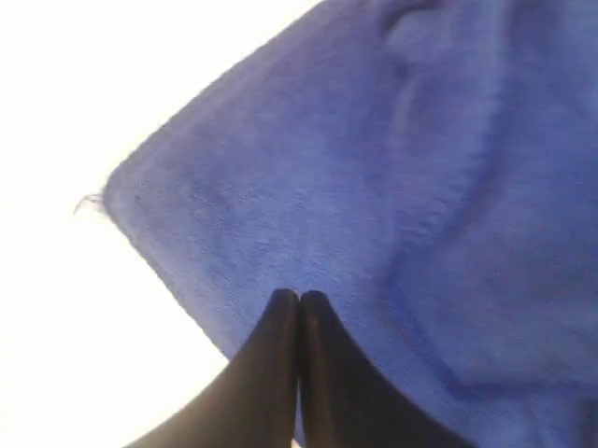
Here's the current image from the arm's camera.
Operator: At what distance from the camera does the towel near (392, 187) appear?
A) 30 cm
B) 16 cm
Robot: B)
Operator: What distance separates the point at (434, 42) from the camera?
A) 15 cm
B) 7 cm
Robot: A)
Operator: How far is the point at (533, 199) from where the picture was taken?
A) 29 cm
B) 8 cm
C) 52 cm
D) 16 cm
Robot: D)
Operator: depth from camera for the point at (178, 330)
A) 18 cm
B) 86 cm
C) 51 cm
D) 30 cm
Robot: A)
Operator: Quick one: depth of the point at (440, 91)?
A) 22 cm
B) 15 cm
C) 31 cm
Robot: B)
